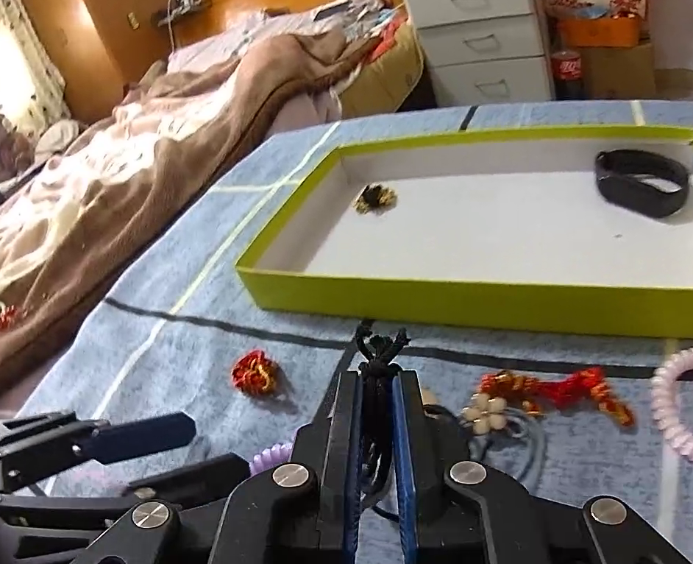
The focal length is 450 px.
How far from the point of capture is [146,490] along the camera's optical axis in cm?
14.0

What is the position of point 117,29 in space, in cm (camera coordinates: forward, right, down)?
(184.5, -119.7, -127.4)

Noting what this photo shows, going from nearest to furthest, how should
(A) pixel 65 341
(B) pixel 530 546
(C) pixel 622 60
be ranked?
(B) pixel 530 546 → (A) pixel 65 341 → (C) pixel 622 60

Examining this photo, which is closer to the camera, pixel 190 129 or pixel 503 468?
pixel 503 468

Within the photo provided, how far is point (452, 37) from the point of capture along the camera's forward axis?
3.939 feet

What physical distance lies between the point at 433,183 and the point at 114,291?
28.6 cm

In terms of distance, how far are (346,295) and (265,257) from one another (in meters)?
0.08

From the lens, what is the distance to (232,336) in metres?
0.27

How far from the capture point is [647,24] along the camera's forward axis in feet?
3.69

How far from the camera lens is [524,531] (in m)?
0.06

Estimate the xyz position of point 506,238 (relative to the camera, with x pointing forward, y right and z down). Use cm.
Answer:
(25.1, 9.3, -2.5)

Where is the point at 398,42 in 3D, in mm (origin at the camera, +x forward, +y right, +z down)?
(1235, 150, -727)

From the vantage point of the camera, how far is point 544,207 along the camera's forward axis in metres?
0.26

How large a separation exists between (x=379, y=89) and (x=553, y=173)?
98.2cm

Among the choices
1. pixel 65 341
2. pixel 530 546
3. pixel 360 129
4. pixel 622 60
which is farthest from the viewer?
pixel 622 60

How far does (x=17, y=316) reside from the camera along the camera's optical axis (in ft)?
1.84

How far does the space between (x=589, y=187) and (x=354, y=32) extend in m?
1.33

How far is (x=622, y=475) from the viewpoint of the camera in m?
0.13

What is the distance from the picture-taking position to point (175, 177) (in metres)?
0.73

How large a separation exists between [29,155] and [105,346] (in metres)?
2.42

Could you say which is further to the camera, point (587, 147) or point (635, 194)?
point (587, 147)

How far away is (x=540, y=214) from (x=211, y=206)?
0.31 metres

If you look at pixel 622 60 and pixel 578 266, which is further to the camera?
pixel 622 60
